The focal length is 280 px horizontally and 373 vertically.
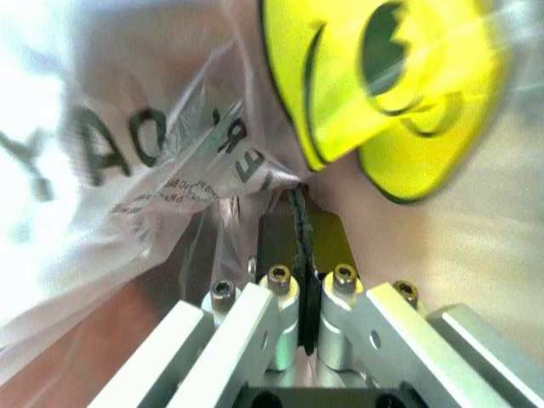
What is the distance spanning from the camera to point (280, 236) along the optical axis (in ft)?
0.377
